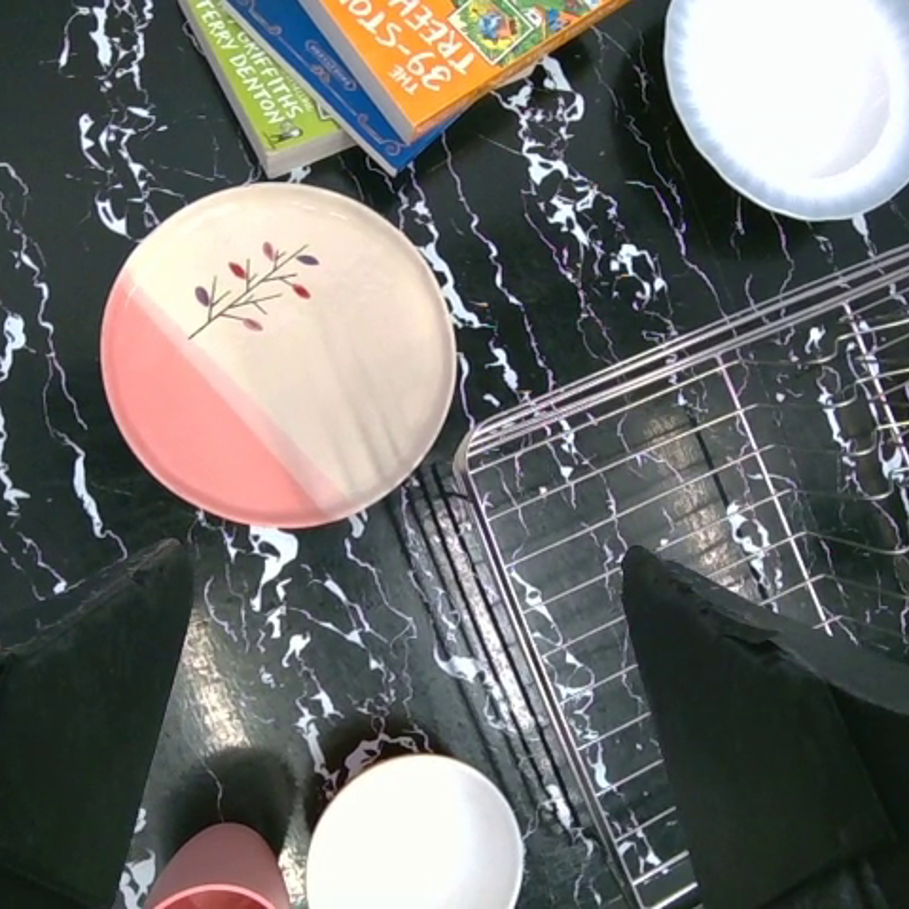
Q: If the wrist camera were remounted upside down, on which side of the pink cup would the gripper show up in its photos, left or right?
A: left
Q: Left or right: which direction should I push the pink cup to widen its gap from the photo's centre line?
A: left
